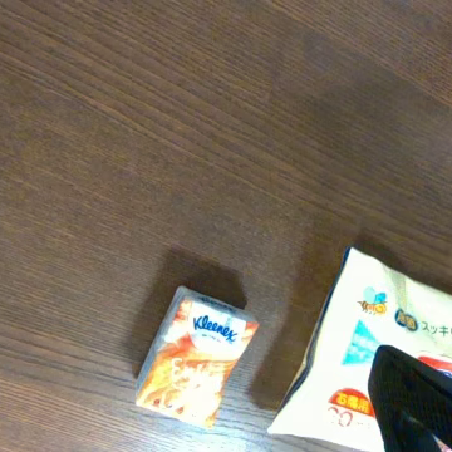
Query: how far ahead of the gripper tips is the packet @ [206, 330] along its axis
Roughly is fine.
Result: About 117 mm.
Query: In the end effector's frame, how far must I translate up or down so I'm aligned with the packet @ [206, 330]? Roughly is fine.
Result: The gripper should go 88 mm down.
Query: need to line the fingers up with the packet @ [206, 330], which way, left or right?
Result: I'm going with right.
